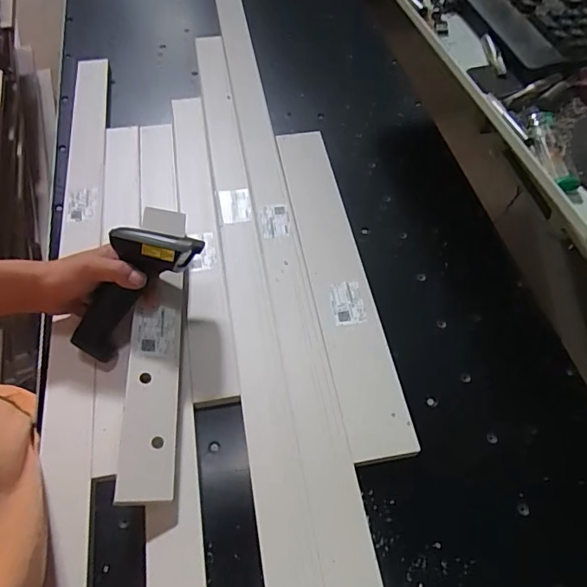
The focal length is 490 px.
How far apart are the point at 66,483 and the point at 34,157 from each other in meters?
1.725

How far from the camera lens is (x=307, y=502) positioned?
1.522ft

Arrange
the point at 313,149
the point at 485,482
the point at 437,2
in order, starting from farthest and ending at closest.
the point at 313,149 > the point at 437,2 > the point at 485,482

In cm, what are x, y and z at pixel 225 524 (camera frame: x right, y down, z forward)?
(-6.5, 22.1, 46.6)

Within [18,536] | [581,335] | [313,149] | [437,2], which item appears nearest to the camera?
[18,536]

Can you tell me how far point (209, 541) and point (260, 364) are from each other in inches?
7.25

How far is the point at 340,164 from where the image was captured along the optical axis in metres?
0.773

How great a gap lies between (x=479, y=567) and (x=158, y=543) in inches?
11.63

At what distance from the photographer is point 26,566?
34.3 cm

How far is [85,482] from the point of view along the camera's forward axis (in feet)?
1.539

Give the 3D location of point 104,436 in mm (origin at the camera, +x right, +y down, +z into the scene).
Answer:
(-192, 145, 492)

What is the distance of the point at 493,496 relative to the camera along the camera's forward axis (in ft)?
1.588

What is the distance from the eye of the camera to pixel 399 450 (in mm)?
486

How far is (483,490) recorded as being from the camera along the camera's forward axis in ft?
1.596

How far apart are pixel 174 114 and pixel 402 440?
618 mm

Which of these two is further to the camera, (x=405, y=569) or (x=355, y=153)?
(x=355, y=153)

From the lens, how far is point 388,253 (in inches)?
25.82

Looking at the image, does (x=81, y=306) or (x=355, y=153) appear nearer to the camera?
(x=81, y=306)

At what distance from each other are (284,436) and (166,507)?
0.129 m

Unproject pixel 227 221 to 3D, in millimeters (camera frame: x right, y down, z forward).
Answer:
(-91, -99, 665)

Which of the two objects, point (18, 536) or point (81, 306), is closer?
point (18, 536)

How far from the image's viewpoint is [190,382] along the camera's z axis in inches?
20.78

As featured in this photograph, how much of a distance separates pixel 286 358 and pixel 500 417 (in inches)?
9.51
